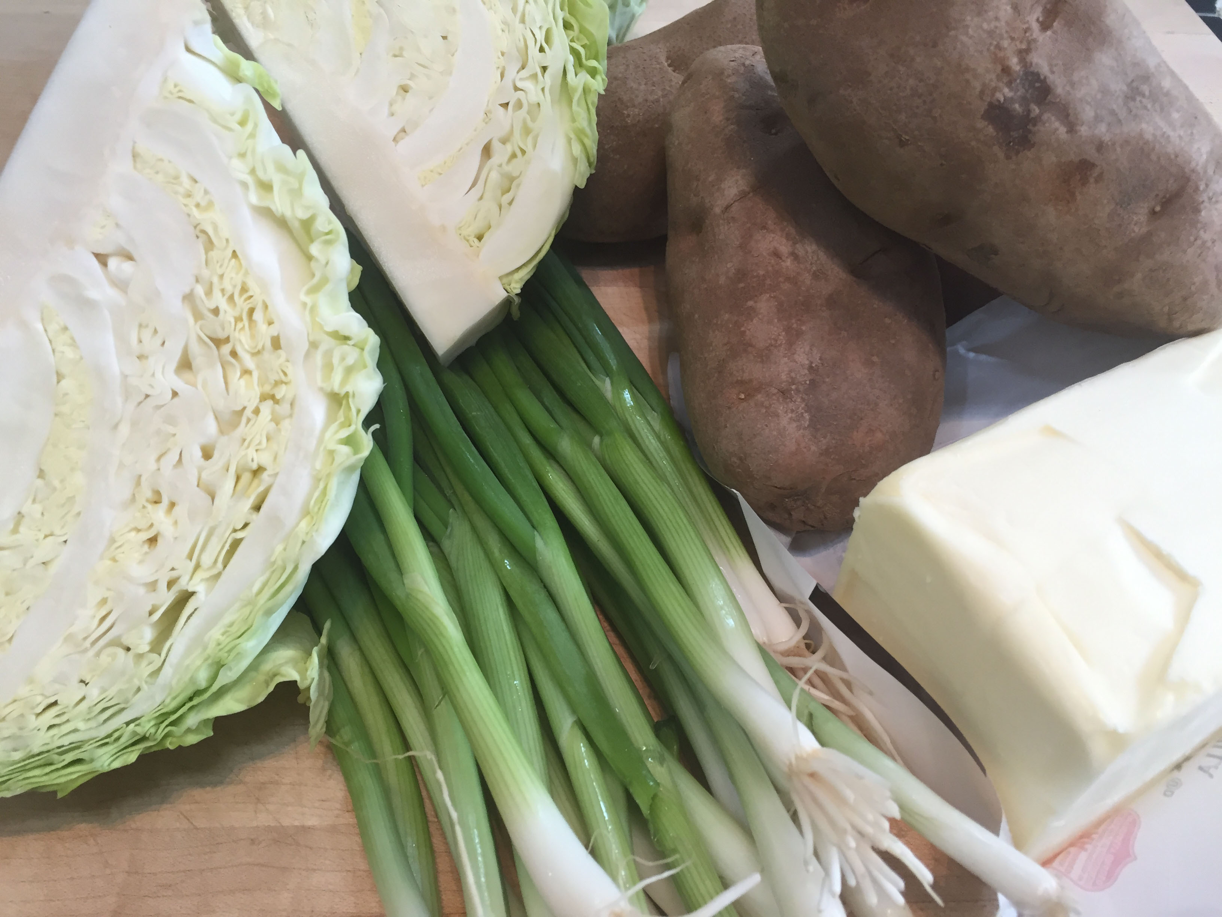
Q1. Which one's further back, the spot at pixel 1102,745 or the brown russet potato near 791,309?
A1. brown russet potato near 791,309

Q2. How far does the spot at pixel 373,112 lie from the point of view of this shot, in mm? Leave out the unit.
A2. 225

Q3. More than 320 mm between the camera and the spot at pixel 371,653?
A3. No

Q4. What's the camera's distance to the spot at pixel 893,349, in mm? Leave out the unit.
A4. 232

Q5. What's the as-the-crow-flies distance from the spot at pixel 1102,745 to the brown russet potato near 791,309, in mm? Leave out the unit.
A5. 115

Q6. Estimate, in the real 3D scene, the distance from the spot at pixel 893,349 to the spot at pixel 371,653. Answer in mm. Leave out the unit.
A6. 142

